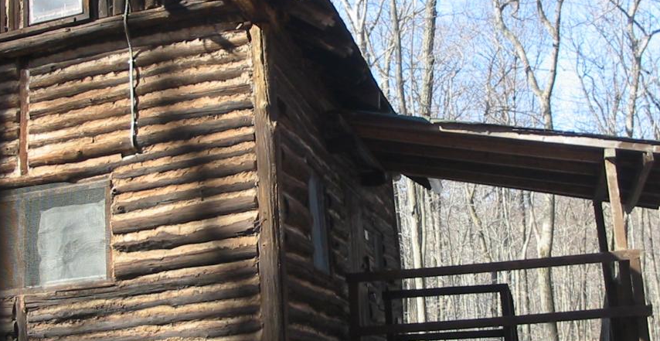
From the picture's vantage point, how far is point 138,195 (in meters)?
8.35

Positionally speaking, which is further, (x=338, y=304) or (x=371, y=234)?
(x=371, y=234)

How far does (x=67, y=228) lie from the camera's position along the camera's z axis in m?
8.57

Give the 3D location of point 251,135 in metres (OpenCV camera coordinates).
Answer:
(-0.75, -0.33, 8.14)

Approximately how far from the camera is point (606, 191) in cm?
1039

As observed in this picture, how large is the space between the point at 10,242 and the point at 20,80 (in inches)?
69.7

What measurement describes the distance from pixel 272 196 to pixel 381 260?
19.8 ft

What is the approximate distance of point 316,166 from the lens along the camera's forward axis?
10.0 meters

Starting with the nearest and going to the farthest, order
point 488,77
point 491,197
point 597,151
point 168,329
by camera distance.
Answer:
point 168,329 < point 597,151 < point 488,77 < point 491,197

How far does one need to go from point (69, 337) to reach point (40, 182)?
1.66 meters

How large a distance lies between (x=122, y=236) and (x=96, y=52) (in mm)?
2033

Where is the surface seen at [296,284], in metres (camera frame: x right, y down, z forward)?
(-0.33, 1.12, 8.32)

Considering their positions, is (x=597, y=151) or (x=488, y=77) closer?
(x=597, y=151)

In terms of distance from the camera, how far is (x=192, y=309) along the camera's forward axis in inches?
312

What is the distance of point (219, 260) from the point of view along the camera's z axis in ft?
26.0

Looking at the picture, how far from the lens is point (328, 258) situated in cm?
1019

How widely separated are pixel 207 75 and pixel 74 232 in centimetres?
209

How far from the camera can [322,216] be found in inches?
403

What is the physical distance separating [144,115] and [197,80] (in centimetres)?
65

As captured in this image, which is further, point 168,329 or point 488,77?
point 488,77

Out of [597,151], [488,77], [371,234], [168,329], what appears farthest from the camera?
[488,77]

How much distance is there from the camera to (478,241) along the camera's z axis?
42.2 meters

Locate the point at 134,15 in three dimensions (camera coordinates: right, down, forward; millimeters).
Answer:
(-2008, -1598, 8725)
